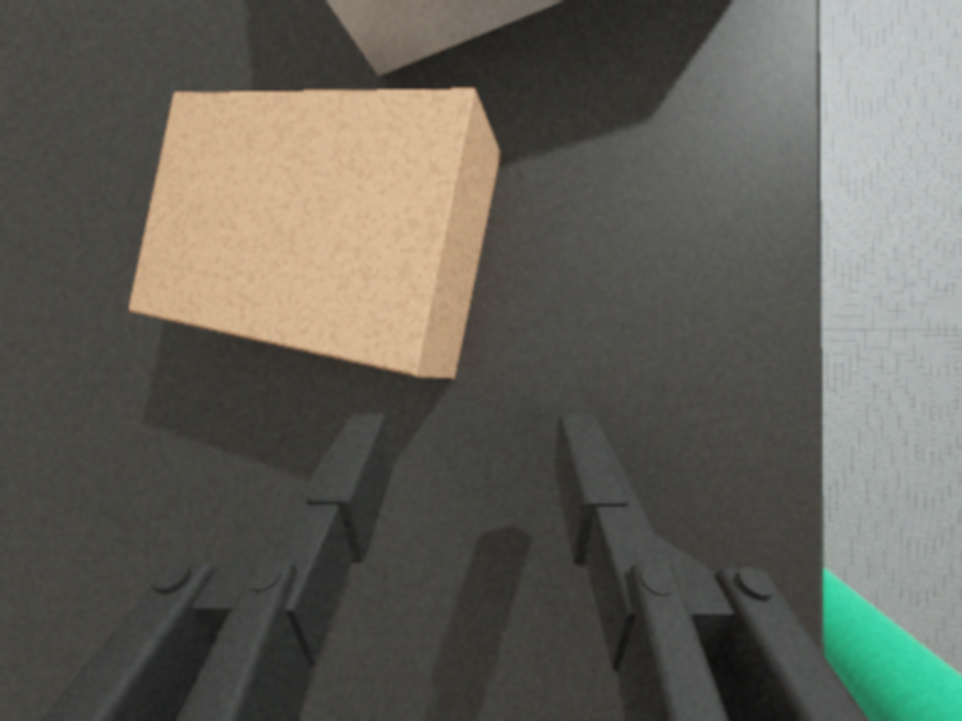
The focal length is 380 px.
Query: How far off is the box at (322, 222) from the fingertips in each gripper direction in m? Return JSON. Positive means left and down and forward.
Result: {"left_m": 0.050, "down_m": -0.052, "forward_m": 0.045}
Query: Is the robot's tool lined up with the surface at (481, 211), allowing 0.03 m of error? Return JSON.
Result: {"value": false}
Query: Tell me the sideways offset of the surface at (671, 412) relative to the end effector. I need it in m. Return JSON. Use signs: + is left.
Result: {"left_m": -0.063}
Query: how far is the surface at (72, 252) off the gripper centerline, left or right in m? Return JSON. Count left as positive.
Result: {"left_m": 0.225}
Query: Where is the surface at (72, 252) vertically relative to where my hand is pointing, in the wrist camera image in m? Return JSON. Positive means down.
Result: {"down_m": -0.025}
Query: Along the direction of approach, how far does the surface at (481, 211) lie ahead of the tips in m? Return JSON.
Result: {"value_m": 0.062}
Query: Depth of the surface at (72, 252) from the viewer in m? Return JSON.
Result: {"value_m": 0.211}
Query: Along the approach vector, what's the offset from the TCP to the surface at (671, 412) in m? Return JSON.
Result: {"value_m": 0.018}
